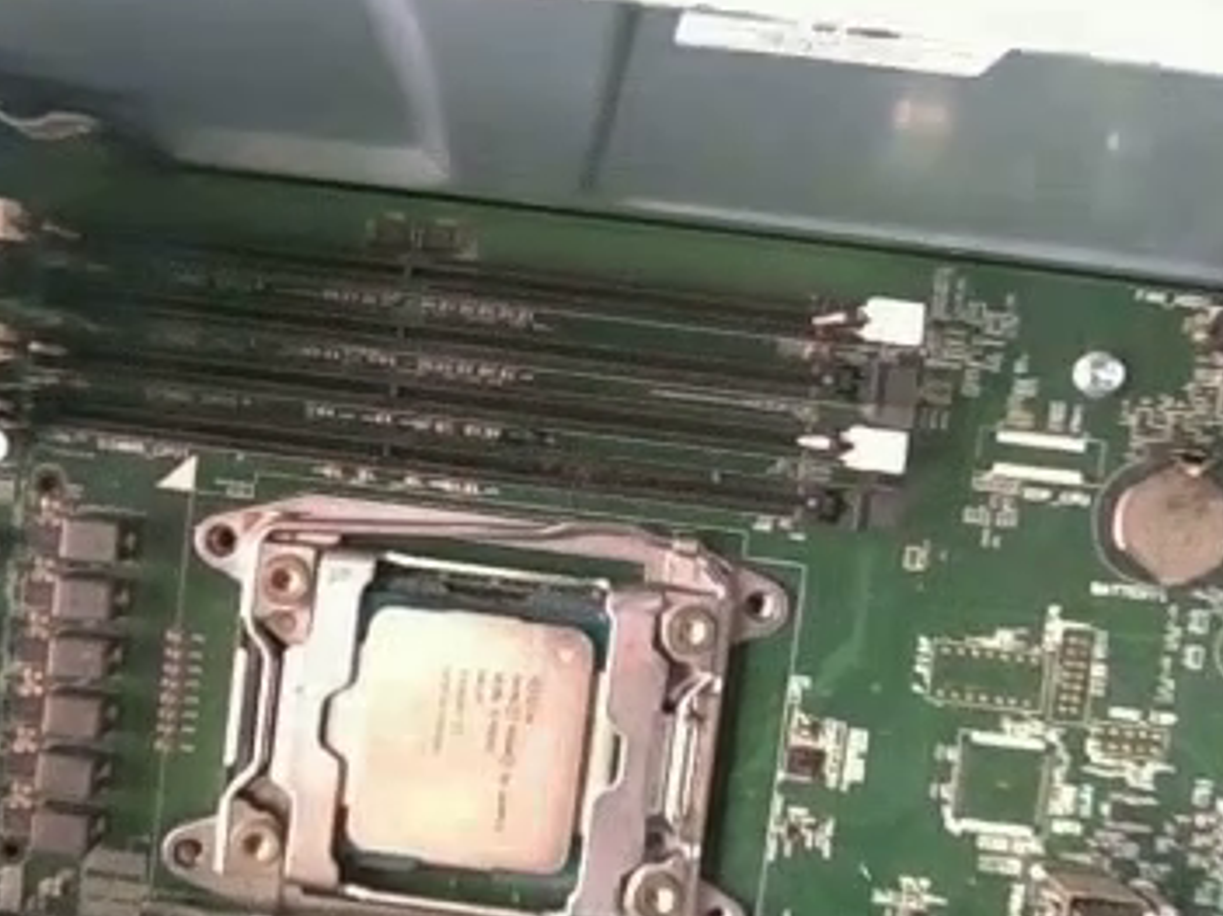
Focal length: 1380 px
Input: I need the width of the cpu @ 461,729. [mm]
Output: That'd be about 44mm.
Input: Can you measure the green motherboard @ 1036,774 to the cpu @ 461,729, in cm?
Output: It's about 10.1cm.
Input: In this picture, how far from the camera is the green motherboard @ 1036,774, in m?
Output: Roughly 0.241m.
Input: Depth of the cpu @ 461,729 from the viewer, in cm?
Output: Maybe 23.6cm.
